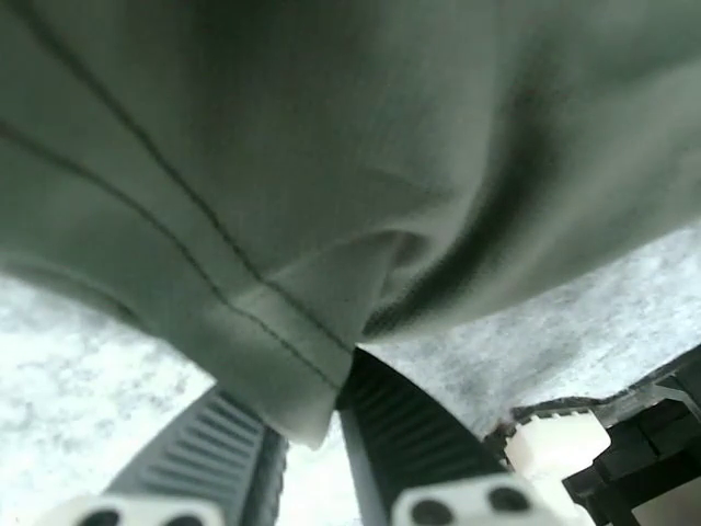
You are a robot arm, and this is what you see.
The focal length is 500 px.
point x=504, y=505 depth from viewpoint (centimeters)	7.4
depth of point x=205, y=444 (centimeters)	8.8
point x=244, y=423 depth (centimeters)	9.4
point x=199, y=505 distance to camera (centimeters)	7.3
